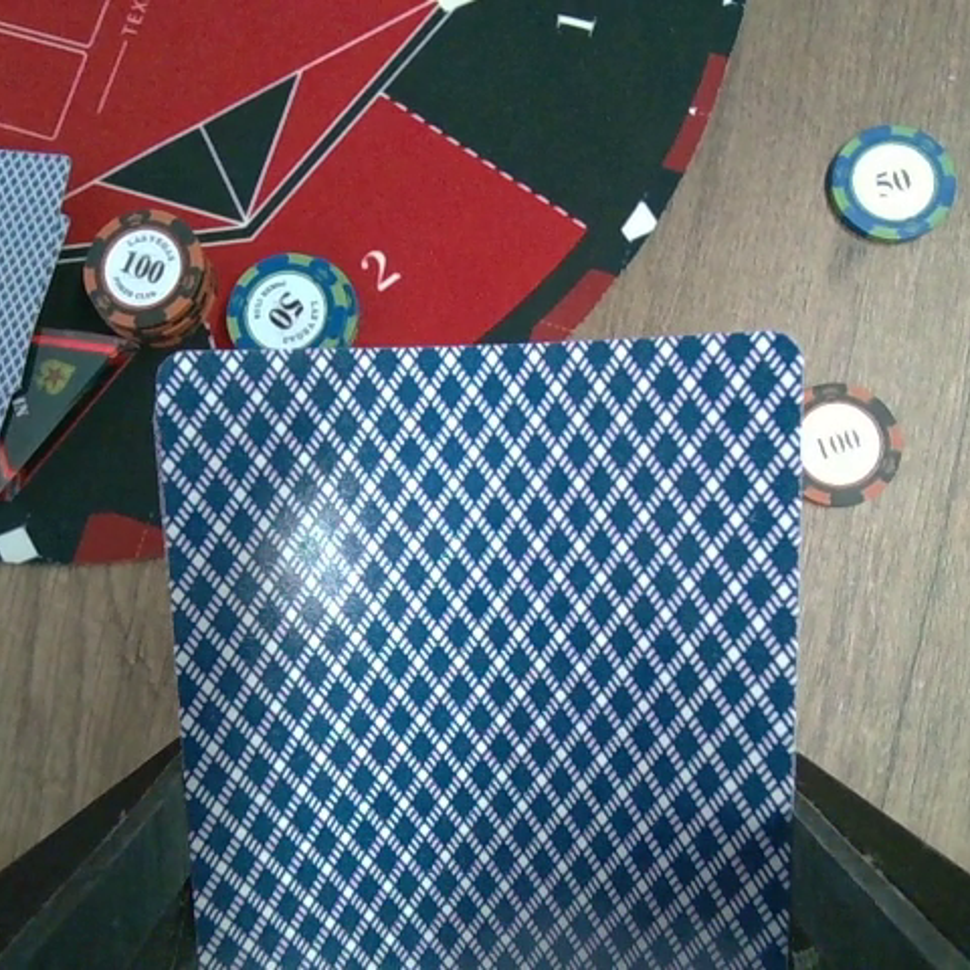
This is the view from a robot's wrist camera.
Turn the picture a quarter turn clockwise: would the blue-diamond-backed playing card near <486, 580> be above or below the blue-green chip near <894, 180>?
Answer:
Above
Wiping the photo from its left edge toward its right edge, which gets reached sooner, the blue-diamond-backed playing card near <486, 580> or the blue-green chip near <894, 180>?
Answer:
The blue-diamond-backed playing card
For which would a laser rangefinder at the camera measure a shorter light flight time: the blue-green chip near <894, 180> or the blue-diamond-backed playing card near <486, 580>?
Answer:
The blue-diamond-backed playing card
